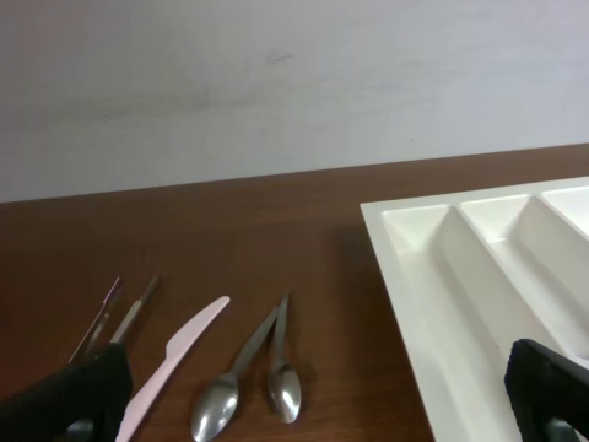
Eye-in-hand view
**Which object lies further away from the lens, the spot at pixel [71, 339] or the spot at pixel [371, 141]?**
The spot at pixel [371, 141]

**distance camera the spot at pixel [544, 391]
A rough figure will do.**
8cm

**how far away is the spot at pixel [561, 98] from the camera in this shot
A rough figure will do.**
56cm

